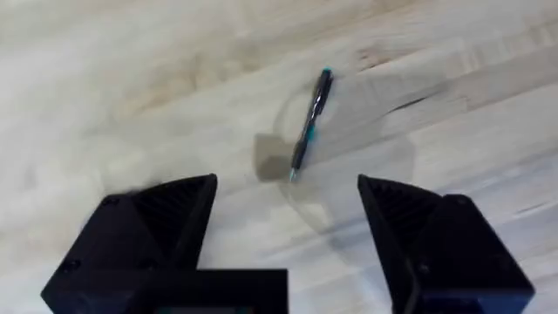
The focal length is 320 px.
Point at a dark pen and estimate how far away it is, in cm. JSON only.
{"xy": [310, 126], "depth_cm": 39.4}
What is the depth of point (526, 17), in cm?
37.8
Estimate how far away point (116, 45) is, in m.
0.406
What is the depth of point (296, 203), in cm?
40.8
